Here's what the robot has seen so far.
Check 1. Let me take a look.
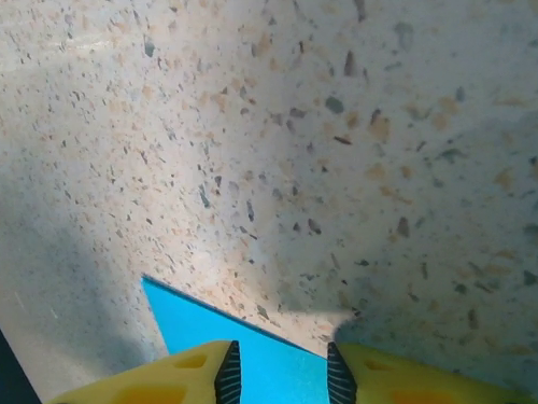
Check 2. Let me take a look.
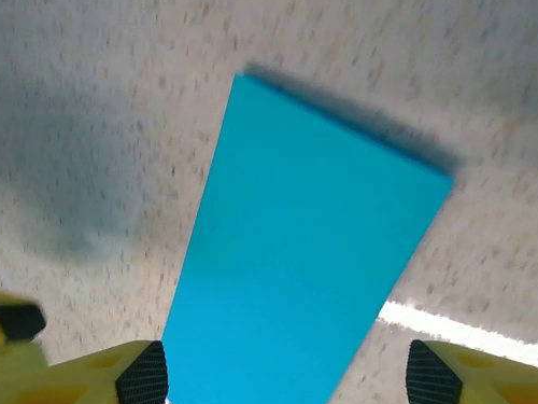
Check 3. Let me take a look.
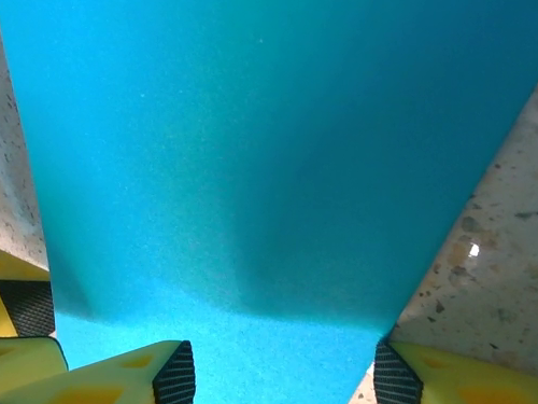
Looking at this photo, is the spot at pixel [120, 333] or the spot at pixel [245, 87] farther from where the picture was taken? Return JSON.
{"value": "spot at pixel [120, 333]"}
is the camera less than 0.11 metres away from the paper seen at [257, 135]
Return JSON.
{"value": true}
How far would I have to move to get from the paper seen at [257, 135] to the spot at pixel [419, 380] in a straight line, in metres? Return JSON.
{"value_m": 0.053}
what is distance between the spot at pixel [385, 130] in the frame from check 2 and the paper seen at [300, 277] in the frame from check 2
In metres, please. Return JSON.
{"value_m": 0.073}
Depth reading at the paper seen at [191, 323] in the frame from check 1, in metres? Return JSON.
{"value_m": 0.139}
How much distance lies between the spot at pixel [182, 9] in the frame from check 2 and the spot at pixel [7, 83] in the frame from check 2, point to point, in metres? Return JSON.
{"value_m": 0.145}
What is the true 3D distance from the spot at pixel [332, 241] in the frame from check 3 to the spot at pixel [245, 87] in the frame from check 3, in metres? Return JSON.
{"value_m": 0.034}
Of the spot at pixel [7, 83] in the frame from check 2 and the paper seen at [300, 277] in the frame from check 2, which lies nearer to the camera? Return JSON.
{"value": "paper seen at [300, 277] in the frame from check 2"}
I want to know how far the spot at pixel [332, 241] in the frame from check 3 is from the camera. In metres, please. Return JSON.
{"value_m": 0.084}
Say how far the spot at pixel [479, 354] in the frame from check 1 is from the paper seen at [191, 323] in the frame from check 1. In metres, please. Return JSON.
{"value_m": 0.095}
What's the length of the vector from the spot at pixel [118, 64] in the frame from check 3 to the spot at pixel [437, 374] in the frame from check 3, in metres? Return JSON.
{"value_m": 0.091}
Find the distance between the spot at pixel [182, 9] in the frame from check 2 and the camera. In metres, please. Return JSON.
{"value_m": 0.185}
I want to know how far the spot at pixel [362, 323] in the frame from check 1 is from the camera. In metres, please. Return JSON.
{"value_m": 0.082}
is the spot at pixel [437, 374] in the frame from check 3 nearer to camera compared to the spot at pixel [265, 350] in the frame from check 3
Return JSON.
{"value": true}
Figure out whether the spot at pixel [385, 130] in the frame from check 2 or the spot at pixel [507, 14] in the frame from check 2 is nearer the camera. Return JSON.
{"value": "spot at pixel [507, 14] in the frame from check 2"}
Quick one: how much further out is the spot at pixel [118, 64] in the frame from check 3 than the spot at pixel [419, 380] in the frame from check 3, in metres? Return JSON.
{"value_m": 0.028}
